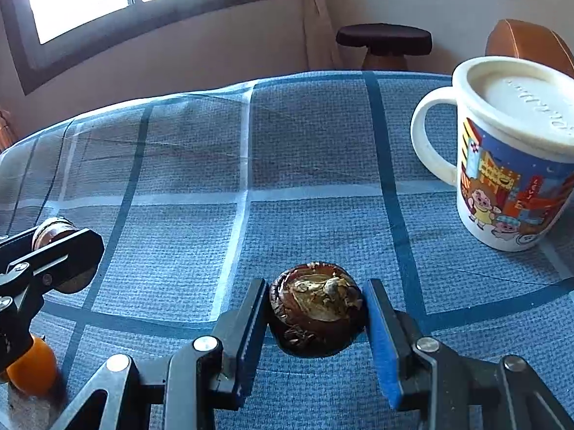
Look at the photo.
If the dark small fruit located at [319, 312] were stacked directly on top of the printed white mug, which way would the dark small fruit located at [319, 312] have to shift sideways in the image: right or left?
Right

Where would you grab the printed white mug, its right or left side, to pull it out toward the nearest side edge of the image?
Right

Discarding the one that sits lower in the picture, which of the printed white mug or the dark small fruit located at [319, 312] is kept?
The printed white mug

